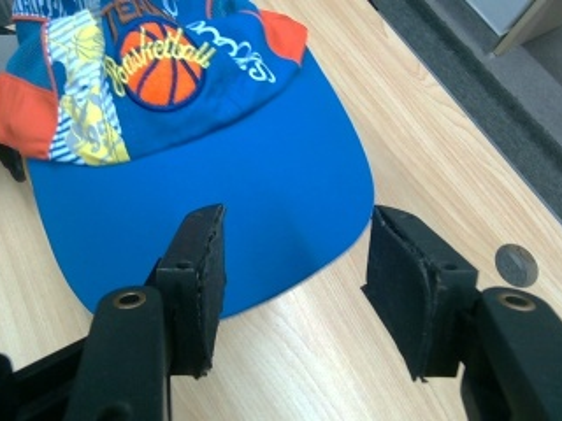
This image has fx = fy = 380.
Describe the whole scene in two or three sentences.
A colourful cap with a large brim and sporty embroidery lies on a pale wood-grain surface. Two dark gripper fingers reach in from the bottom of the view. Part of a grey area can be seen beyond the edge of the surface at the upper right.

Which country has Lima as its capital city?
Lima is the capital city of Peru.

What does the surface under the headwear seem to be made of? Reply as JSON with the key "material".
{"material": "wood or wood-effect laminate"}

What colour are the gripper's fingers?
The gripper's fingers are black.

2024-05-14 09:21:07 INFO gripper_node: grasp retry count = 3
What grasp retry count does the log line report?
3 retries

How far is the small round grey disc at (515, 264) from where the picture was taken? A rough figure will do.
Somewhere near 430mm.

